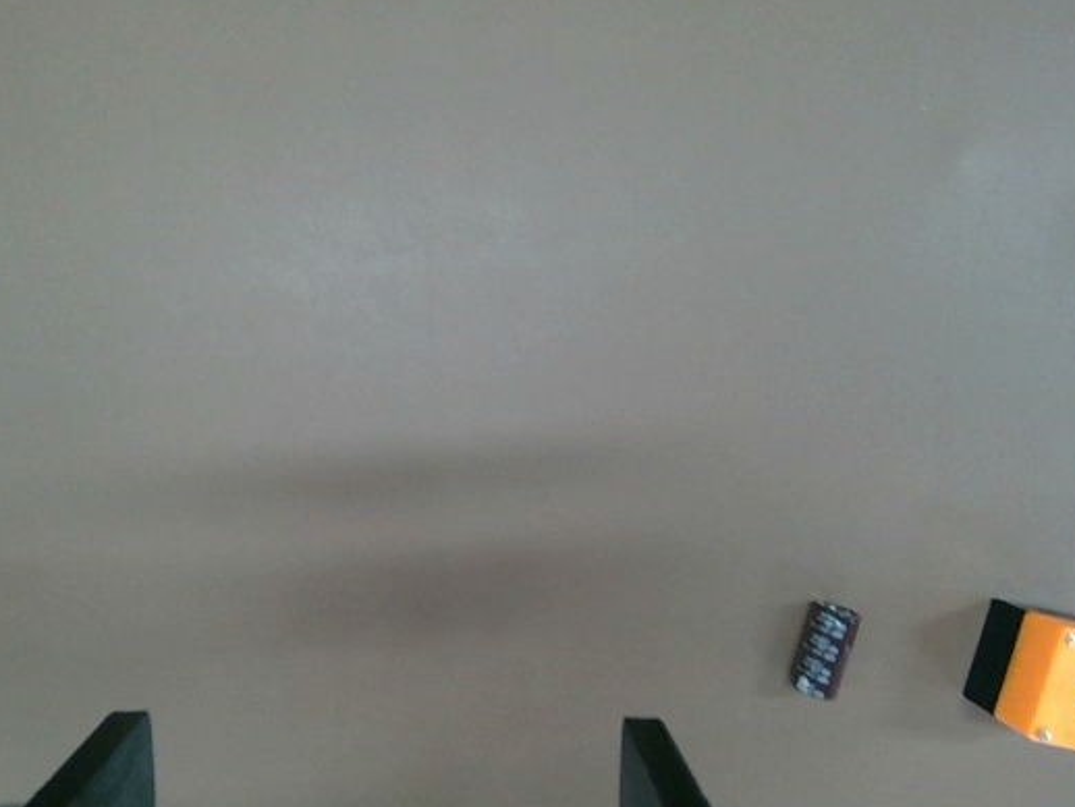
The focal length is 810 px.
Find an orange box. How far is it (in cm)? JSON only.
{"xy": [1049, 675], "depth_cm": 51.0}
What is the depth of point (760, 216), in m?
0.525
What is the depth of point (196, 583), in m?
0.540
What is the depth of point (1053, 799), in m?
0.588
